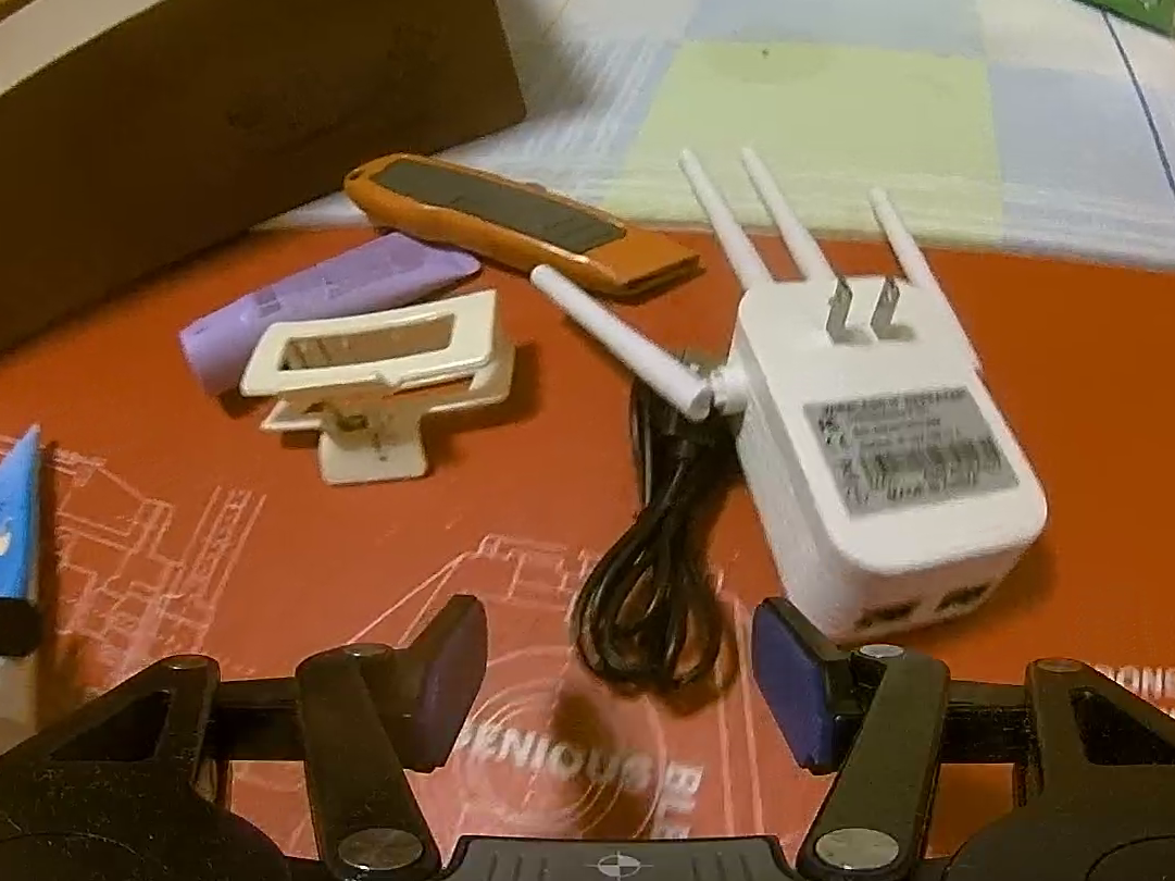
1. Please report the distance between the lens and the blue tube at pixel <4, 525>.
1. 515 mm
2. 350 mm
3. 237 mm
3.
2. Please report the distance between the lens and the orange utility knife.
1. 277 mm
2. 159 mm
1.
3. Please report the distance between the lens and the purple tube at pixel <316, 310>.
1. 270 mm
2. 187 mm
1.
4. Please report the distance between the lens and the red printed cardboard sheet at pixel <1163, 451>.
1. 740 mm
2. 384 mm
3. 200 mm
3.
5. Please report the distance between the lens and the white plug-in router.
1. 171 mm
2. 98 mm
1.
